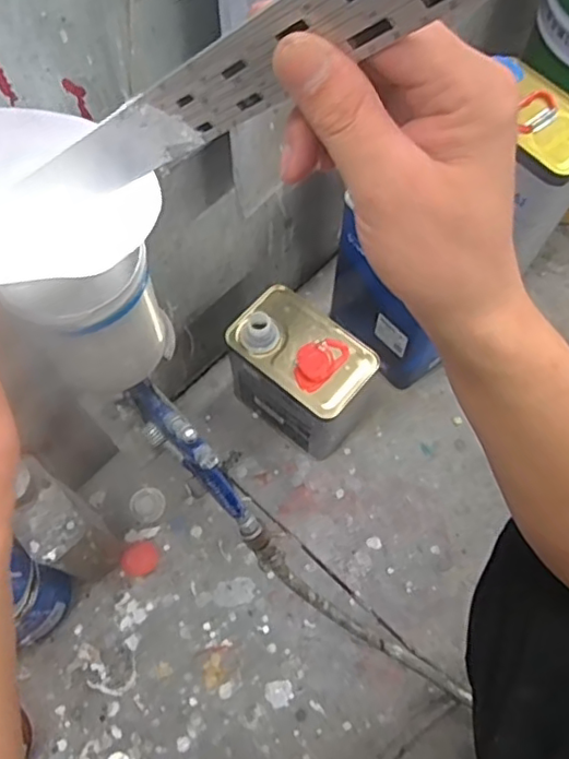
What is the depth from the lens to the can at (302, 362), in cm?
79.8
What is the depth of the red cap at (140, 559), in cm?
78.4
